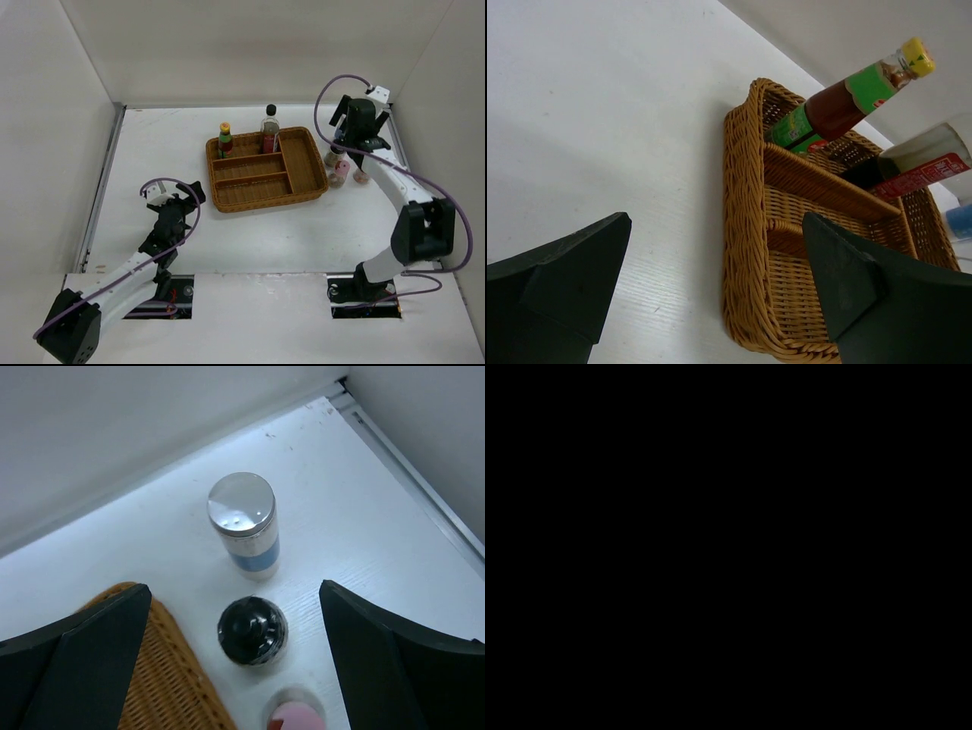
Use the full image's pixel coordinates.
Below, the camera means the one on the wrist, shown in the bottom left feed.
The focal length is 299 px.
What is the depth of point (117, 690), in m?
0.111
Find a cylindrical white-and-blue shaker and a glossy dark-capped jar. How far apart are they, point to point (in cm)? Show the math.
Cylindrical white-and-blue shaker: pixel (244, 521), depth ≈ 24.5 cm
Glossy dark-capped jar: pixel (252, 630), depth ≈ 24.3 cm
Difference across the image ≈ 8.9 cm
Depth difference = 24.5 − 24.3 = 0.2 cm
Distance = √(difference across the image² + depth difference²) = √(8.9² + 0.2²) = 8.9 cm
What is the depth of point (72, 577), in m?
0.419
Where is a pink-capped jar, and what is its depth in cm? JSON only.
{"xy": [296, 718], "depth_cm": 22.7}
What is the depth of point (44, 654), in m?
0.071
